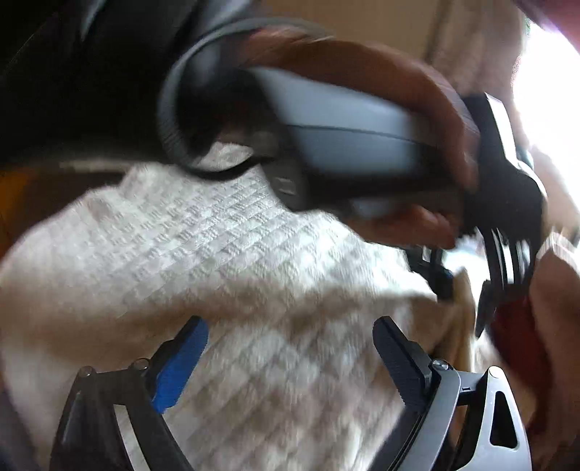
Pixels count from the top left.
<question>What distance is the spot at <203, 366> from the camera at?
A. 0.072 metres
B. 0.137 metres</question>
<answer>B.</answer>
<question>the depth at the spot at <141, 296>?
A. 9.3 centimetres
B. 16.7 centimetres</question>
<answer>B.</answer>
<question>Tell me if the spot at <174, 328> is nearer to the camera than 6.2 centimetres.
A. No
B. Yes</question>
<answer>A.</answer>
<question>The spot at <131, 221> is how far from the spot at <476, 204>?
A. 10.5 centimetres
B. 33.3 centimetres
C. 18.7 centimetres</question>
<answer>B.</answer>
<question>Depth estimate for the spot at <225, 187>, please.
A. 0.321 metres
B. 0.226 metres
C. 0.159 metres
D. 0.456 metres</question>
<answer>A.</answer>
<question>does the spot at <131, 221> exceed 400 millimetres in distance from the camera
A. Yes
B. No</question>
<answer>B.</answer>
